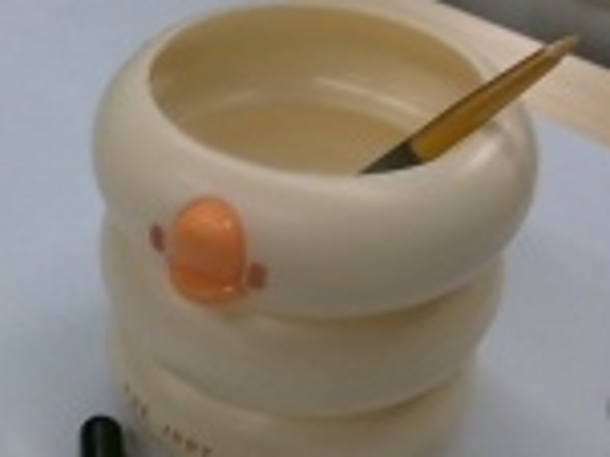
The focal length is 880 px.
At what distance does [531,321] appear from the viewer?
0.957 feet

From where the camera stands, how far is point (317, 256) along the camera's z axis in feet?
0.56

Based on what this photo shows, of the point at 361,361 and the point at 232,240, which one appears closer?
the point at 232,240

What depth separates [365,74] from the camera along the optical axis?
0.784 feet

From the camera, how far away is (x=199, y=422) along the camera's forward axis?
0.21 meters

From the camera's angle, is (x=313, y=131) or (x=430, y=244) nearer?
(x=430, y=244)

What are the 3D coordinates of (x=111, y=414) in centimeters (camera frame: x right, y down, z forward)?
(-5.6, 5.3, 24.6)

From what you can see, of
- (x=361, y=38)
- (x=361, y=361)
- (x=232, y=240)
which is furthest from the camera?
(x=361, y=38)

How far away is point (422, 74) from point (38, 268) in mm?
144

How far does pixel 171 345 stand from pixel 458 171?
0.250ft

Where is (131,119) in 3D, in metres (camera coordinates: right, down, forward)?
(-0.038, -0.024, 0.190)

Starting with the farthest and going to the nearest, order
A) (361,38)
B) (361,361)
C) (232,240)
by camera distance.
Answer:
(361,38) → (361,361) → (232,240)

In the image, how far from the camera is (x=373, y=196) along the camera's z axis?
0.566 ft

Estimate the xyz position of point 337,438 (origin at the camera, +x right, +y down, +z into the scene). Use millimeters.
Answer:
(7, 50, 210)

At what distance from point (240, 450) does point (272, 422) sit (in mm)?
12

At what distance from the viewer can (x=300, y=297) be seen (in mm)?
176

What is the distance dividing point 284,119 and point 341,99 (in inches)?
0.66

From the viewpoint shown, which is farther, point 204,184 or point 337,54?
point 337,54

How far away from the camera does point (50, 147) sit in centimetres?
34.5

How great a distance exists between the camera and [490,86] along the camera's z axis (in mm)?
186

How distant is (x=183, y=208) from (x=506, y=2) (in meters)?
1.53

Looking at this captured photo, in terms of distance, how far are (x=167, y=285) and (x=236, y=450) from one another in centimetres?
4.6

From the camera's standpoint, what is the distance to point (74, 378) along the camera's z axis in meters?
0.25
